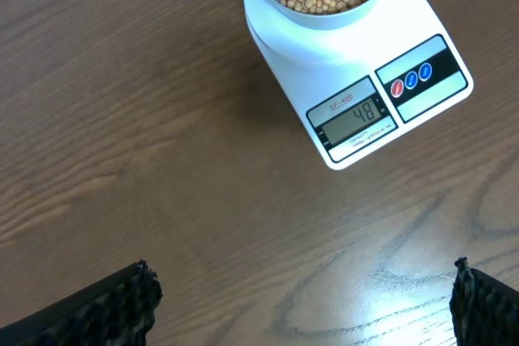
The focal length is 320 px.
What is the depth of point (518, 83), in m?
0.289
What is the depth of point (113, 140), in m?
0.327
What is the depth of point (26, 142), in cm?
33.8
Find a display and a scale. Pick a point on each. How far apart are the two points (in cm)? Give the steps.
Display: pixel (361, 115), depth ≈ 28.5 cm
Scale: pixel (366, 63), depth ≈ 28.2 cm
Offset in the image plane ≈ 4.7 cm
Depth offset = 28.5 − 28.2 = 0.3 cm
Total distance = √(offset in the image plane² + depth offset²) = √(4.7² + 0.3²) = 4.7 cm
